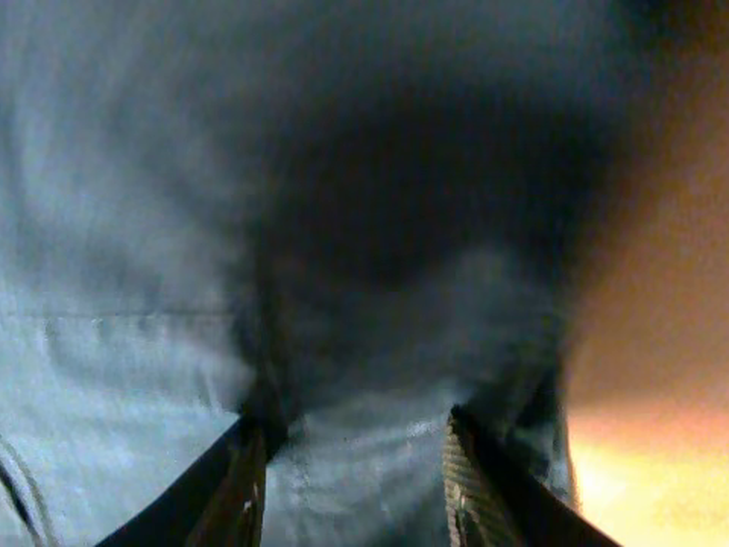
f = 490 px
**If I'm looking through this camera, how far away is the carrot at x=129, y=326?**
not found

**Checking: how far is the point at x=497, y=213 from the point at x=170, y=107?**
59 mm

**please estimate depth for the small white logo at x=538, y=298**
no small white logo in view

